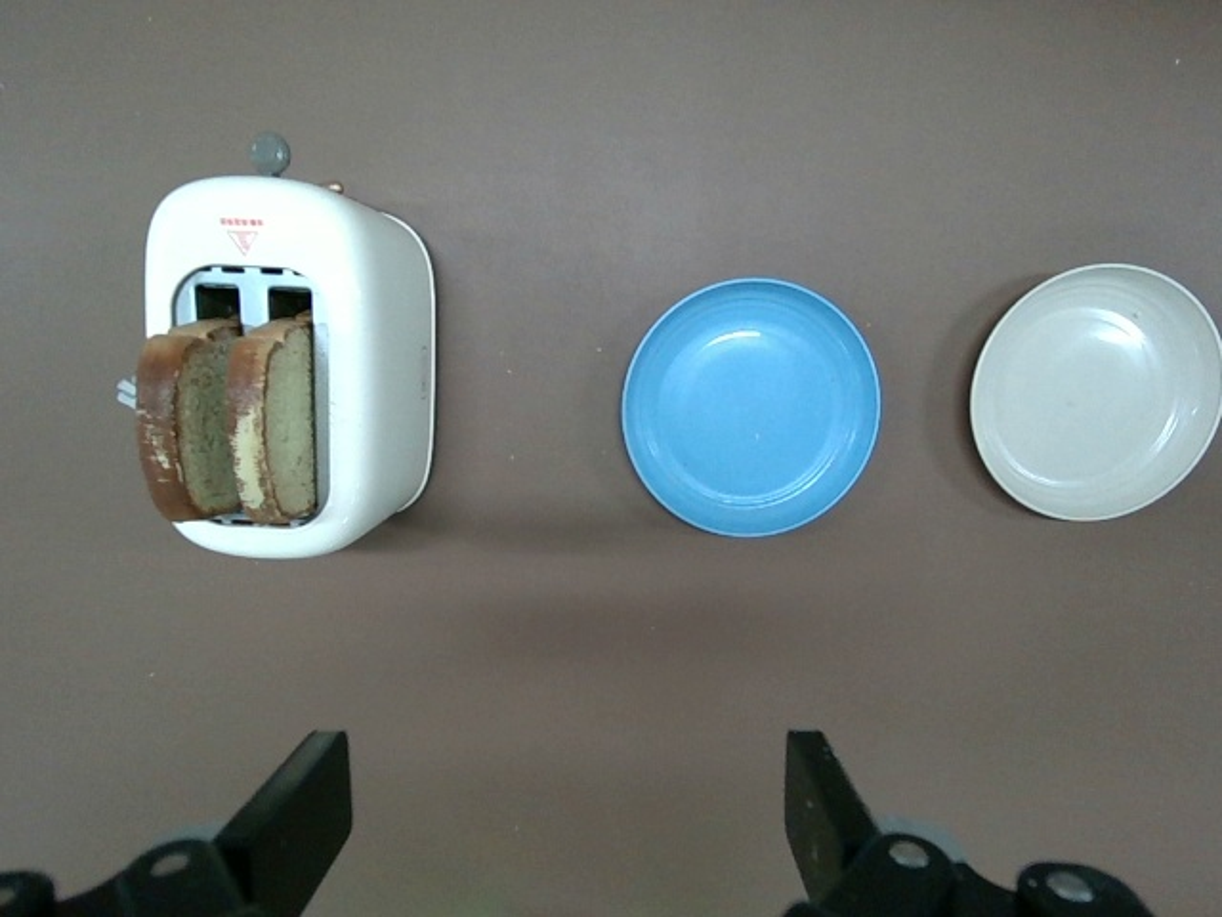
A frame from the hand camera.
Prompt: Let's figure out how wide the blue plate is.
A) 70.4 cm B) 10.4 cm C) 19.7 cm D) 37.3 cm
Response: C)

Prompt: What distance is the blue plate from the camera at?
A) 58.3 cm B) 38.0 cm
Response: A)

